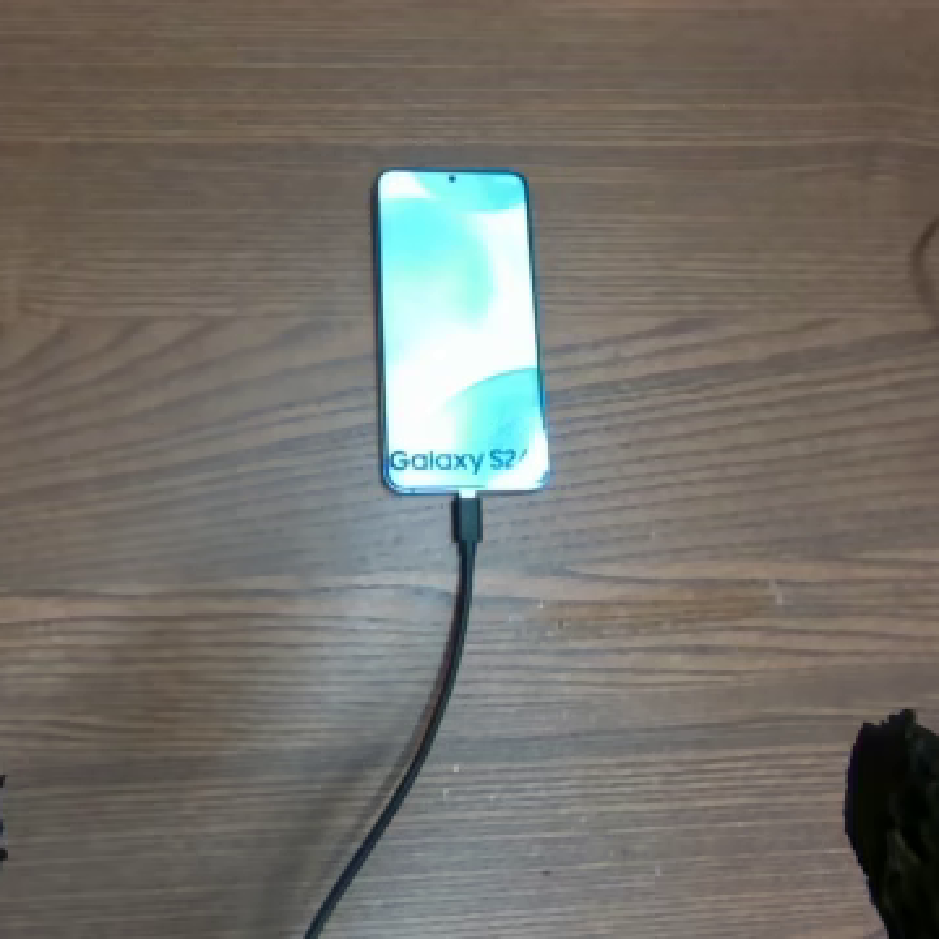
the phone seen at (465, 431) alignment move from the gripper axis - 0.027 m right, 0.082 m down
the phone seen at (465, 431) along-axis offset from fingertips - 0.285 m
